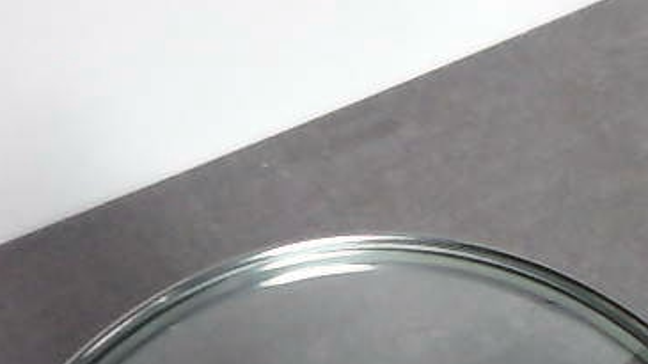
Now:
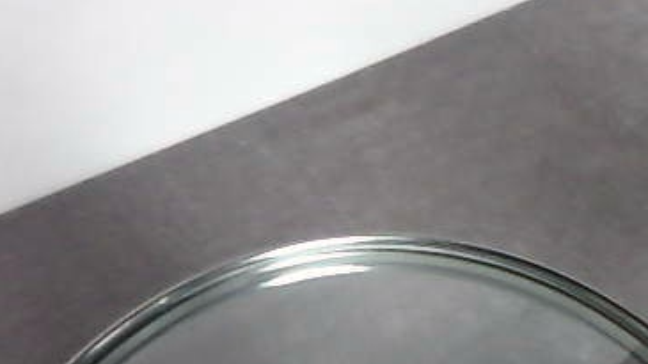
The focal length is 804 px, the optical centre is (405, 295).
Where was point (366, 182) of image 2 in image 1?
[386, 204]
